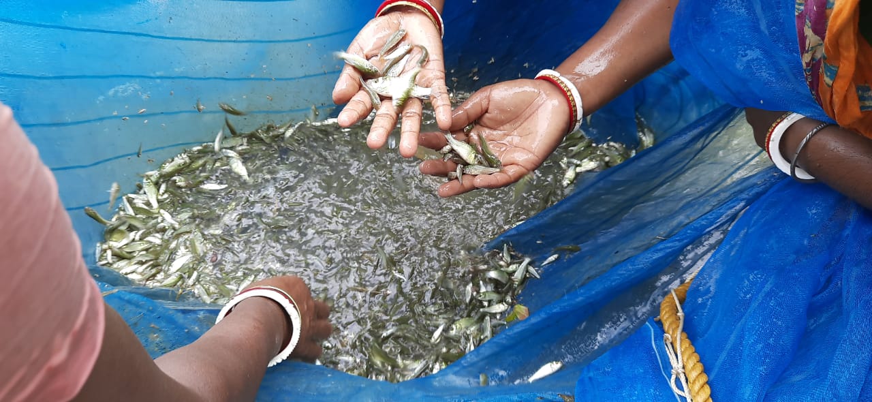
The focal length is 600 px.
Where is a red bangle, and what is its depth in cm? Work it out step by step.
Location: (567, 97)
Endpoints: (550, 75), (575, 127)
Apparent span = sqrt((575 - 550)^2 + (127 - 75)^2) = 58 px
Real span: about 5.7 cm
Depth = focal length * real span / apparent span = 600 * 5.7 / 58 = 59.0 cm
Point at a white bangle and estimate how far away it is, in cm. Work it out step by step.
Location: (279, 300)
Endpoints: (243, 290), (299, 339)
Apparent span = sqrt((299 - 243)^2 + (339 - 290)^2) = 74 px
Real span: about 6.6 cm
Depth = focal length * real span / apparent span = 600 * 6.6 / 74 = 53.5 cm
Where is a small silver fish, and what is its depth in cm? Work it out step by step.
Location: (399, 87)
Endpoints: (366, 83), (429, 88)
Apparent span = sqrt((429 - 366)^2 + (88 - 83)^2) = 63 px
Real span: about 5.5 cm
Depth = focal length * real span / apparent span = 600 * 5.5 / 63 = 52.4 cm
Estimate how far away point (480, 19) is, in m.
0.77
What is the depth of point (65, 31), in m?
0.65
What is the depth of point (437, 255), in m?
0.67
